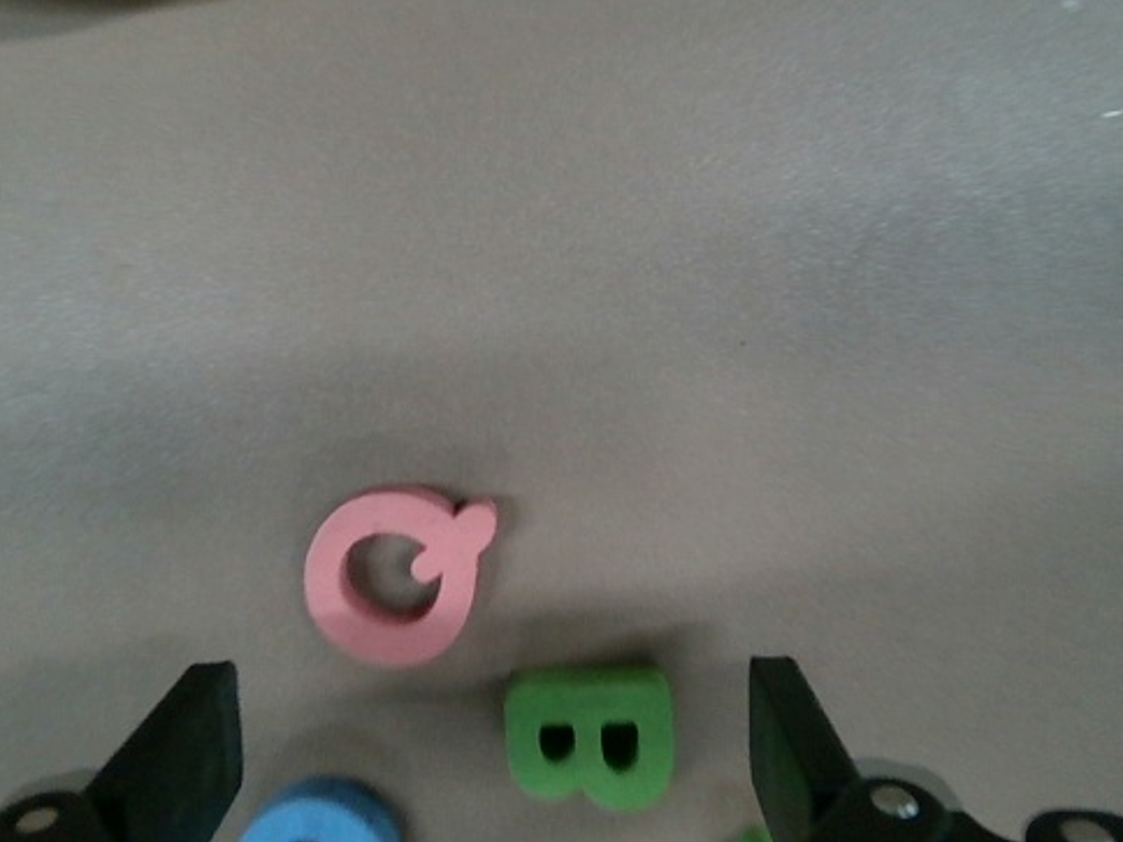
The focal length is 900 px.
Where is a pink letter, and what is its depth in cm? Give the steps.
Position in the image: (451, 534)
Endpoints: (362, 660), (419, 491)
Apparent size = sqrt((419 - 362)^2 + (660 - 491)^2) = 178 px
Physical size ≈ 3.5 cm
Depth = focal length * physical size / apparent size = 900 * 3.5 / 178 = 17.7 cm
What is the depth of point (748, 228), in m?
0.170
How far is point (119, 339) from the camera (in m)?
0.174
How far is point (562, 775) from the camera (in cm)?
16.5
